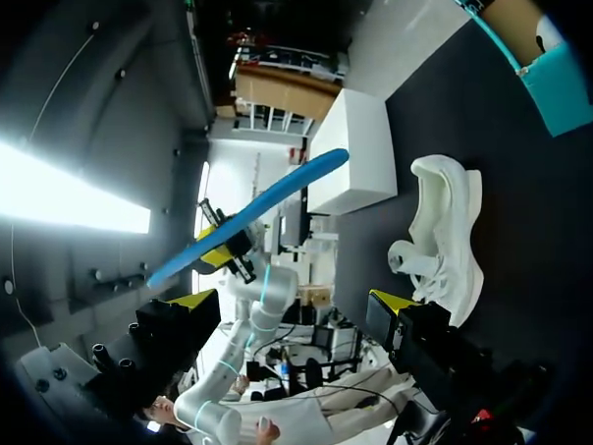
From where the picture was taken, the spot at x=397, y=250 is about 264 mm away.
Out of the spot at x=334, y=203 and the spot at x=226, y=77, closest to the camera is the spot at x=334, y=203.
Of the spot at x=381, y=109 and the spot at x=267, y=154, the shallower in depth is the spot at x=381, y=109.
